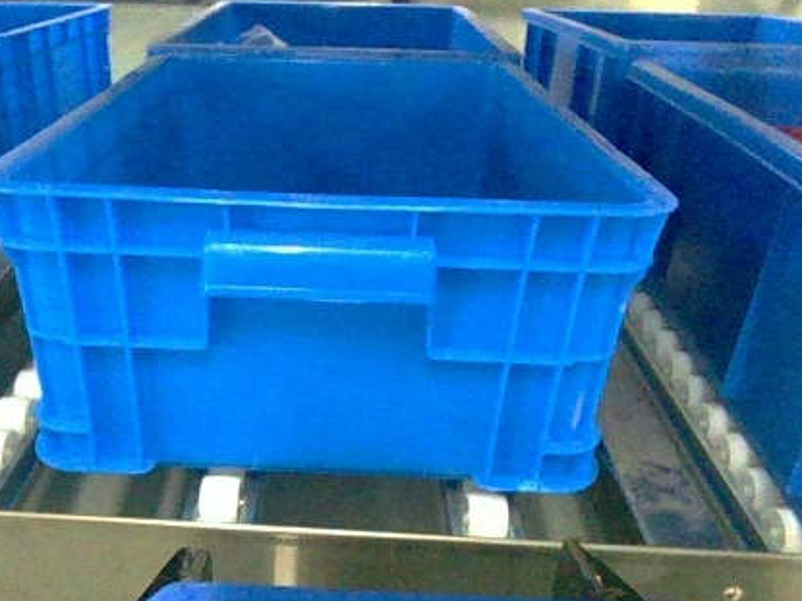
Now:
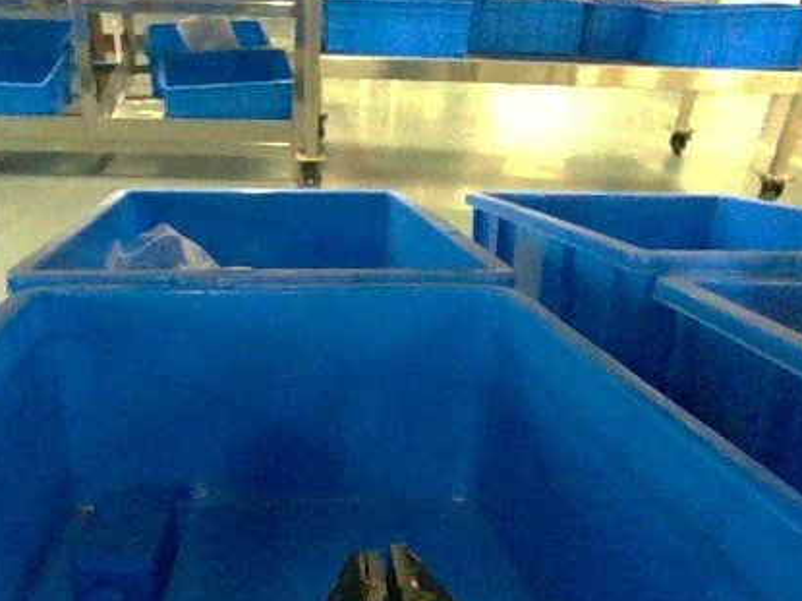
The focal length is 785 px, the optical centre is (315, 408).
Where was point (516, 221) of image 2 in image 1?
[554, 29]
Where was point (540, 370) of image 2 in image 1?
[514, 112]
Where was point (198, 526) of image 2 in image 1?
hidden
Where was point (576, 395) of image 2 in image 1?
[527, 121]
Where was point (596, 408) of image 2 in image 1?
[534, 125]
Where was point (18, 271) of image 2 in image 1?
[154, 43]
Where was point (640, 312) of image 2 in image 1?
[618, 88]
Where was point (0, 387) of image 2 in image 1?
[150, 109]
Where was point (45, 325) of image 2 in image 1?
[174, 80]
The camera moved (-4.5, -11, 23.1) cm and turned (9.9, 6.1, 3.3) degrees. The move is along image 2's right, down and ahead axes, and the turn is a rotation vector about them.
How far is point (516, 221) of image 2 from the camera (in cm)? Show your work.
Match in image 1: (554, 29)
Lens distortion: small
With the camera's turn undone = (554, 29) rotated by (-9.9, -6.1, -3.3) degrees = (437, 182)
Disparity in x = 437 − 516 = -79 px
Pixels from centre = 437 − 315 = 122 px
Depth = (focal length × move right − pixels from centre × move ahead) / disparity = (785 × (-4.5) − 122 × 23.1) / (-79) = (-3532.5 − 2818.2) / (-79) = -6350.7 / (-79) = 80.4 cm
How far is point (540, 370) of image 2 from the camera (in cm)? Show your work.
Match in image 1: (514, 112)
Lens distortion: small
With the camera's turn undone = (514, 112) rotated by (-9.9, -6.1, -3.3) degrees = (407, 255)
Disparity in x = 407 − 540 = -133 px
Pixels from centre = 407 − 315 = 92 px
Depth = (focal length × move right − pixels from centre × move ahead) / disparity = (785 × (-4.5) − 92 × 23.1) / (-133) = (-3532.5 − 2125.2) / (-133) = -5657.7 / (-133) = 42.5 cm
